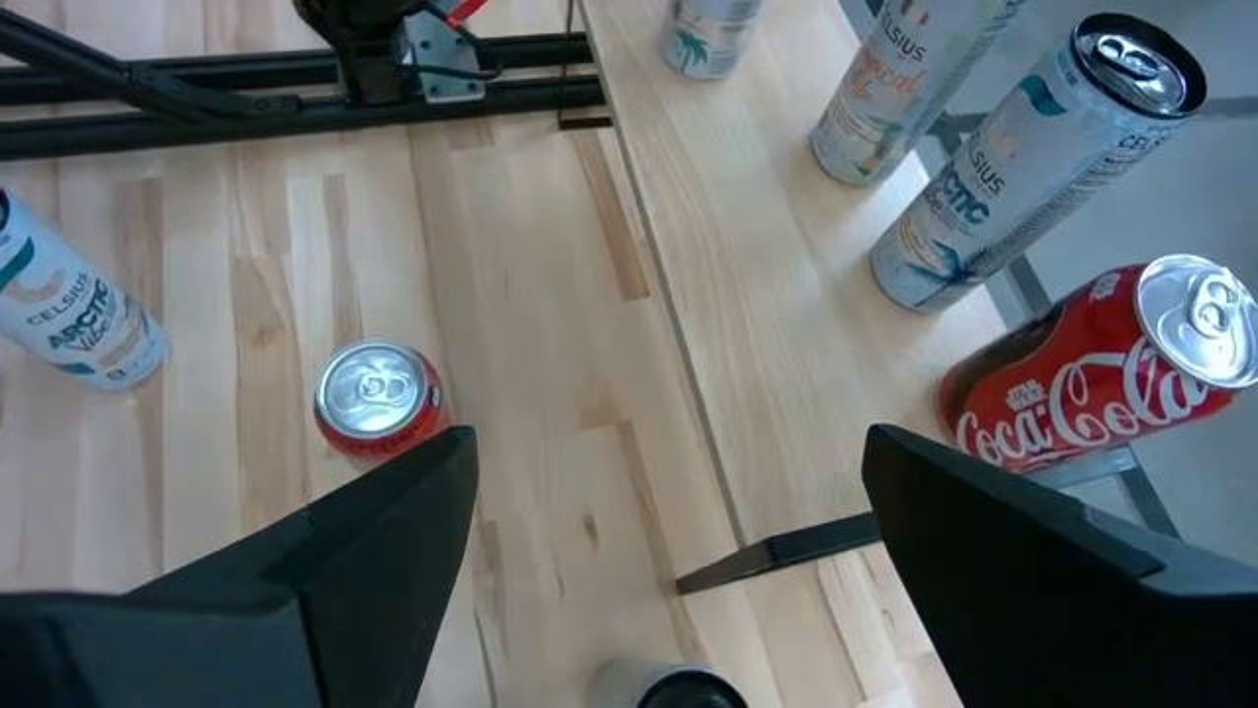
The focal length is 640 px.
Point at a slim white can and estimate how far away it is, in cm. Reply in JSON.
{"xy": [700, 48], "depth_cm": 39.9}
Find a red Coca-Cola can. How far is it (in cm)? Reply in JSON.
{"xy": [1133, 362], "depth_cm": 23.5}
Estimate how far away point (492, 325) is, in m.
0.482
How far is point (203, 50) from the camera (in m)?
0.542
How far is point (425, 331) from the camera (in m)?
0.472
